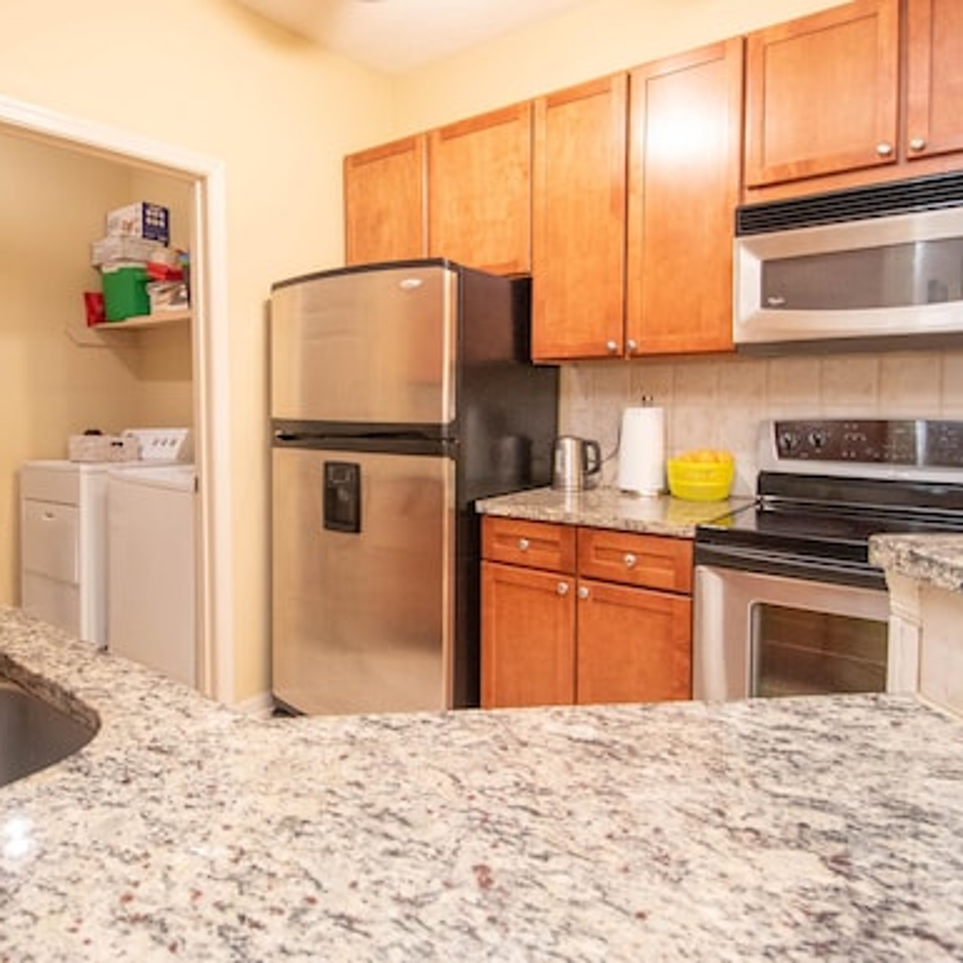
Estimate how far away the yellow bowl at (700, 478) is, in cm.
237.1
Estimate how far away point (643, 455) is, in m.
2.51
